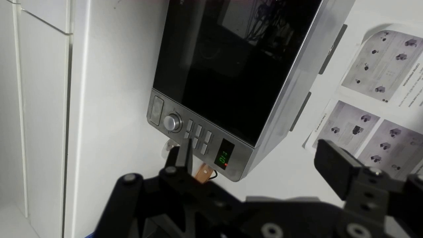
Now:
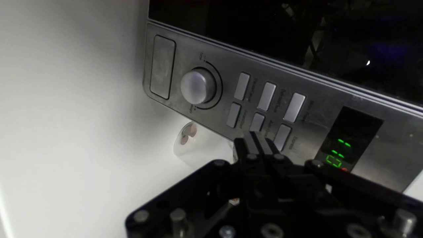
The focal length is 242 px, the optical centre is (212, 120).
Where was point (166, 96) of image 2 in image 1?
[157, 124]
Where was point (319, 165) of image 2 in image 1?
on the gripper
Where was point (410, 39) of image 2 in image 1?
[239, 117]
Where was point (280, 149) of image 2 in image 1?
[203, 154]
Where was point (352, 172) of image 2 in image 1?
[227, 164]
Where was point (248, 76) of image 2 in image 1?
[191, 121]
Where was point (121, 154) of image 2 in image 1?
[130, 152]
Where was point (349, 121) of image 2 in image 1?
[225, 144]
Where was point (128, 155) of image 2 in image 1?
[134, 153]
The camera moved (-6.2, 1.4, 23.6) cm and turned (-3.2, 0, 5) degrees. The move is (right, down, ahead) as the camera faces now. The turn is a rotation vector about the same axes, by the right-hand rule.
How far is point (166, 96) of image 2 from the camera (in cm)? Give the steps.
In image 1: (157, 124)
Lens distortion: small
With the camera's turn undone = (157, 124) rotated by (3.2, 0, -5) degrees = (157, 115)
Parallax in y = 115 − 96 = 19 px
Pixels from centre = 115 − 120 = -5 px
Depth = (focal length × move down − pixels from centre × move ahead) ÷ parallax = (242 × 1.4 − (-5) × 23.6) ÷ 19 = (338.8 − (-118)) ÷ 19 = 456.8 ÷ 19 = 24.0 cm
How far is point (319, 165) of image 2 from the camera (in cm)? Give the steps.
In image 1: it moves with the camera, so can't triangulate
Estimated depth ≈ 12.3 cm
